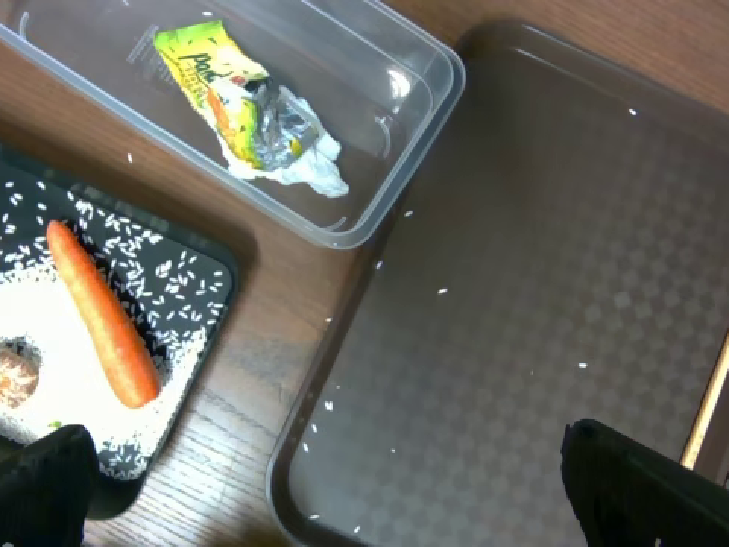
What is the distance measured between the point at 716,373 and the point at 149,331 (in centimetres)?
41.4

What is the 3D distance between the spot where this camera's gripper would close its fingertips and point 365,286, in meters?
0.26

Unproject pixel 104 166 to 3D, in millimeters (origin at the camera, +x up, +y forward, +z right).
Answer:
(78, 347, -191)

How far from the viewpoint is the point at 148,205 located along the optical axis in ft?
1.14

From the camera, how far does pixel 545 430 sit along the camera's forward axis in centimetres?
36.2

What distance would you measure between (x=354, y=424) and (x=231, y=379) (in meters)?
0.09

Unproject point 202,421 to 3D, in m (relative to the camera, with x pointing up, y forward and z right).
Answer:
(-0.104, 0.337, -0.113)

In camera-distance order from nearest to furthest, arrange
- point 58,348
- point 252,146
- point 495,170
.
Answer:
1. point 252,146
2. point 58,348
3. point 495,170

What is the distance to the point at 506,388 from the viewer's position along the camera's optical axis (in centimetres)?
36.2

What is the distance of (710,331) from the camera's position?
38.5 centimetres

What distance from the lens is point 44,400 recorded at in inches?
12.64

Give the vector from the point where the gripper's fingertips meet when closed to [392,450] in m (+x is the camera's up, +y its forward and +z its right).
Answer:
(-0.090, 0.253, 0.027)

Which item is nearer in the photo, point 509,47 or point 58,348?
point 58,348

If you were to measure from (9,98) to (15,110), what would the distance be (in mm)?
10

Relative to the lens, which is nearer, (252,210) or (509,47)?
(252,210)

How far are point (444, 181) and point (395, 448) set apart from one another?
197mm

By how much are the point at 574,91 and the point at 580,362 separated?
8.15 inches

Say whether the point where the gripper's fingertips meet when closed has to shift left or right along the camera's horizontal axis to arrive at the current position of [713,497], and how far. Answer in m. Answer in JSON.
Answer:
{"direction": "right", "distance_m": 0.054}

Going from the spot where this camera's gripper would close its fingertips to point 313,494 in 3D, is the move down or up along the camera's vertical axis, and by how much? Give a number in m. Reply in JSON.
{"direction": "down", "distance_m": 0.120}

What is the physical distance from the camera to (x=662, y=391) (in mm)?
376

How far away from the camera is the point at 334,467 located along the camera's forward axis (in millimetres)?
343

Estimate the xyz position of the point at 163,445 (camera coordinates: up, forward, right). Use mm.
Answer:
(-118, 328, -138)

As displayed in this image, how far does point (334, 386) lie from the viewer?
0.35 m

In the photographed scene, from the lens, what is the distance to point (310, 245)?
35.8cm

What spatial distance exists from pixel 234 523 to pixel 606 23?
0.47m

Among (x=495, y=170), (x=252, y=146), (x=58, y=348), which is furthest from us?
(x=495, y=170)

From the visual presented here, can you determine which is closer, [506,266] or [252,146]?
[252,146]
